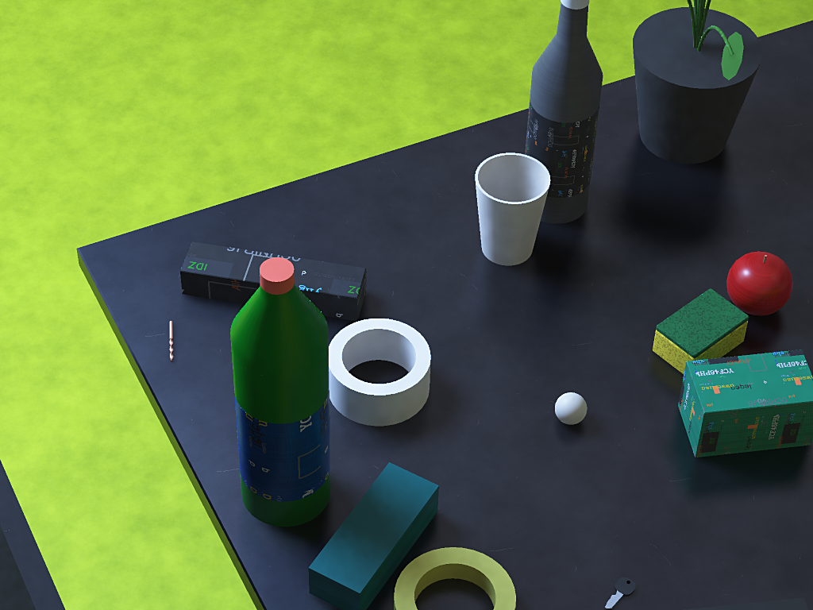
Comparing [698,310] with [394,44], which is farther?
[394,44]

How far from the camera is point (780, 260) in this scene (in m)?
2.05

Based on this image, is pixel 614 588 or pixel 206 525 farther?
pixel 206 525

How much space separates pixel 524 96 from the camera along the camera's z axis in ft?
12.32

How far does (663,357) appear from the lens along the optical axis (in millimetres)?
2025

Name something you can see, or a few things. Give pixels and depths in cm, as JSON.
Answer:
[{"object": "box", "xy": [747, 403], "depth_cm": 189.5}]

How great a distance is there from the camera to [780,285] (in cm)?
203.2

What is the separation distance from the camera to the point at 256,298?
1692 mm

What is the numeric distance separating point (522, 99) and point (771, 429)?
1906mm

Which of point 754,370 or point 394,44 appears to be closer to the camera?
point 754,370

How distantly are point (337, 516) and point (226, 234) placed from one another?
414mm

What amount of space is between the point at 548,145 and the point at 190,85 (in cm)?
178.6

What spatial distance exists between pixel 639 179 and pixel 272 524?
0.64 metres

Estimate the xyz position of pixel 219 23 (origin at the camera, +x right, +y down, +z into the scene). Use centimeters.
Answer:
(-37.9, -57.1, 389.4)

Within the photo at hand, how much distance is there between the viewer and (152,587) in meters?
2.94

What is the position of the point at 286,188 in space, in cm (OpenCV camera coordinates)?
(-13.8, -13.3, 219.9)

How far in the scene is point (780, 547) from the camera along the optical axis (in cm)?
186.1

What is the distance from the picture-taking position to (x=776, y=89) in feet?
7.67
